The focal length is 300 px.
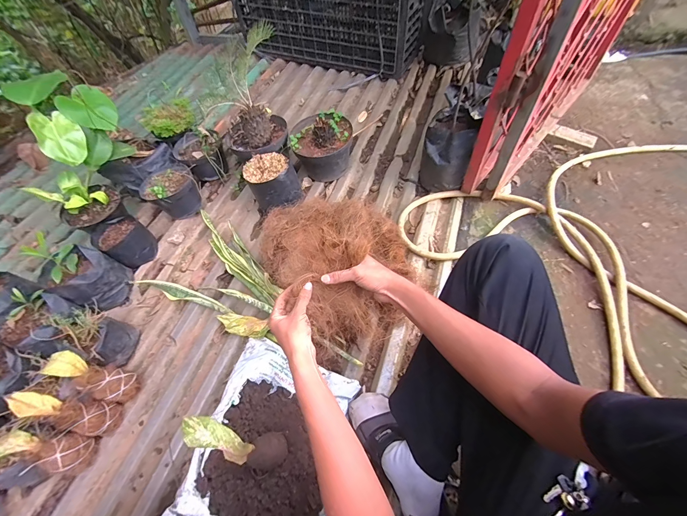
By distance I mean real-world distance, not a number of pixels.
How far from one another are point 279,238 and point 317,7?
1.176 meters

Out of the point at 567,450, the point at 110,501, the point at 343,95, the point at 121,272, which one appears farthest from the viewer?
the point at 343,95

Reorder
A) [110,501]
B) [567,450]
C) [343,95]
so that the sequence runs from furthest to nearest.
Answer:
[343,95] > [110,501] > [567,450]

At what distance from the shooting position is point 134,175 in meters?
1.011

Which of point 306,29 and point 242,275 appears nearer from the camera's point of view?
point 242,275

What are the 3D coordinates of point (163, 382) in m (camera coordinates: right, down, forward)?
(-0.468, 0.324, 0.780)

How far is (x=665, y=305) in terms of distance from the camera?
739mm

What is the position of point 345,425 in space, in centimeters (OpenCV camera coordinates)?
(0.3, 24.1, 43.0)

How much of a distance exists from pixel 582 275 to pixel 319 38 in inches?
57.10

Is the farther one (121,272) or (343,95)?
(343,95)

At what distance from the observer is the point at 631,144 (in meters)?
1.086

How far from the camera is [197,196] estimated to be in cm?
101.6

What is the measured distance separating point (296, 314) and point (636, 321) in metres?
0.827

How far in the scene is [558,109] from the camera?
1.062m

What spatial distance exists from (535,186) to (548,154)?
18.2cm

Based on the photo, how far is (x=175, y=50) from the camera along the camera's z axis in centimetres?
176.1

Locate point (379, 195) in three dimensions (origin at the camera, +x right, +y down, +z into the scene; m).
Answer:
(0.124, -0.215, 1.030)

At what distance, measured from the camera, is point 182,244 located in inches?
38.99

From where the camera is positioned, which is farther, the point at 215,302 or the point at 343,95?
the point at 343,95

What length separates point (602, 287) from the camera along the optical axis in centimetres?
78.5

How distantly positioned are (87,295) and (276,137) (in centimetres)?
73.4

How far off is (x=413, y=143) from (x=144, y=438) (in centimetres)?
121.7

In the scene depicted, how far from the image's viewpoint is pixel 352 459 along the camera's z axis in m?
0.396
